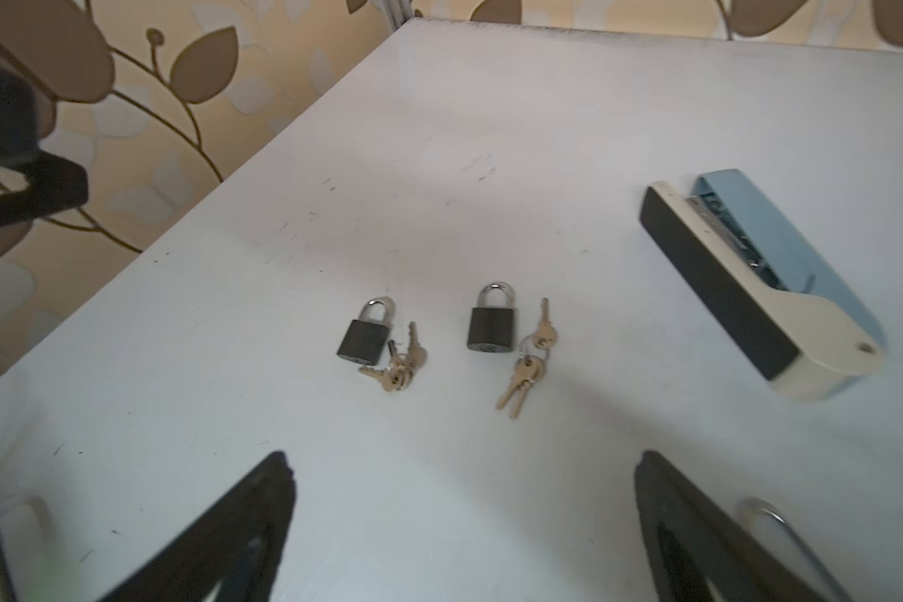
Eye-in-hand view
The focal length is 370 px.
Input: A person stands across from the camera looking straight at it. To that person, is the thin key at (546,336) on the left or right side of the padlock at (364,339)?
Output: left
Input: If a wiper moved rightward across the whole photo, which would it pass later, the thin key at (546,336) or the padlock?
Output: the thin key
